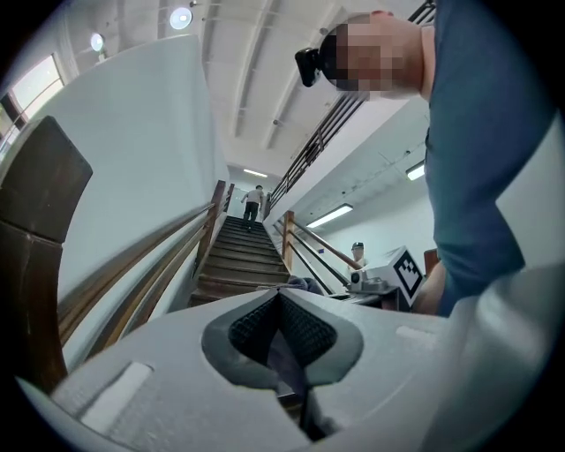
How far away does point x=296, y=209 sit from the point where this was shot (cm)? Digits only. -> 258.7
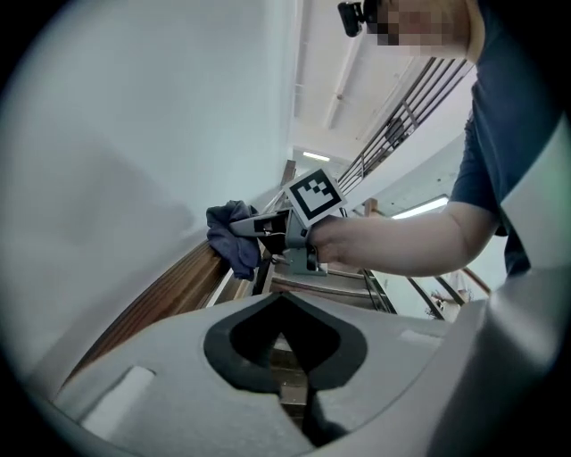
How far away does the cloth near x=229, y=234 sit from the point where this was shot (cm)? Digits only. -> 21.5
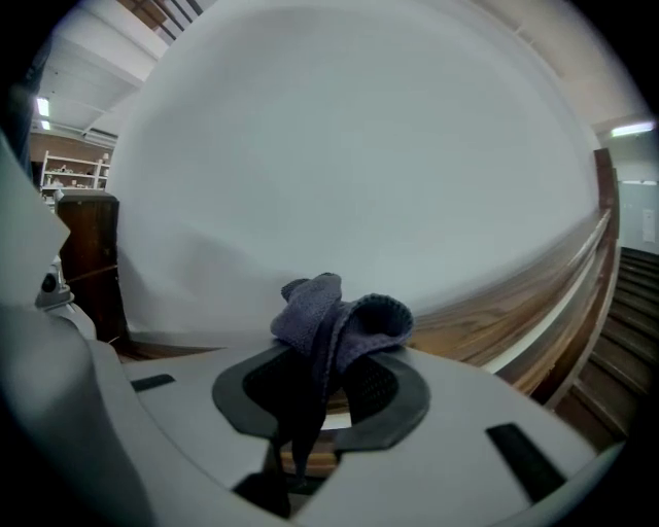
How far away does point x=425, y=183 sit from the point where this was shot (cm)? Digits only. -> 15.4
